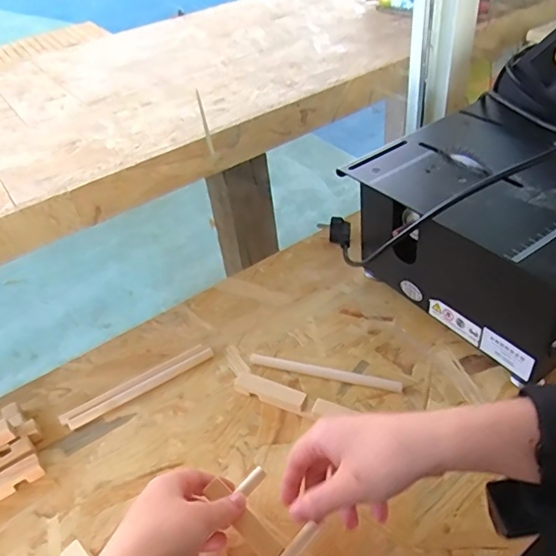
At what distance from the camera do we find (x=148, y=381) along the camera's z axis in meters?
0.492

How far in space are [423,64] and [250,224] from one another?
0.342 meters

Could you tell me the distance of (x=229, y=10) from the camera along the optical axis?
3.520ft

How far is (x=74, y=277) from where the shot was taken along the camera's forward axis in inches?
65.58

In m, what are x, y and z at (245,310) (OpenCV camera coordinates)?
(-0.037, 0.036, 0.559)

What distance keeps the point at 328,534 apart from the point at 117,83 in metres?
0.734

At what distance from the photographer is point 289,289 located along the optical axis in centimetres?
57.7

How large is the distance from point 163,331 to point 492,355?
1.111 ft

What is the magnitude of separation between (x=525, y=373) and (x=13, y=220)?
53.0cm

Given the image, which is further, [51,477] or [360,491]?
[51,477]

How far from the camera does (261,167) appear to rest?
760 mm

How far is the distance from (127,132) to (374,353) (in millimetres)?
425

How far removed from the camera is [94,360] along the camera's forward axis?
52.6 centimetres

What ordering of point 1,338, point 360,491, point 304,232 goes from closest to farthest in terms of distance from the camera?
point 360,491
point 1,338
point 304,232

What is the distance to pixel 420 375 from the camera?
471mm

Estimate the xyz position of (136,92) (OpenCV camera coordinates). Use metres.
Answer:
(-0.220, -0.289, 0.767)

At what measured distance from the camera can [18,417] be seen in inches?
18.11

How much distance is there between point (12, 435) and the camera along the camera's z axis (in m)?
0.439

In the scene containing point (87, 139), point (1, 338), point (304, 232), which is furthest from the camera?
point (304, 232)

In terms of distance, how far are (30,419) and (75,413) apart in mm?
40

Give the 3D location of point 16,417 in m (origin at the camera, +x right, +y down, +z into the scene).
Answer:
(-0.244, 0.130, 0.461)
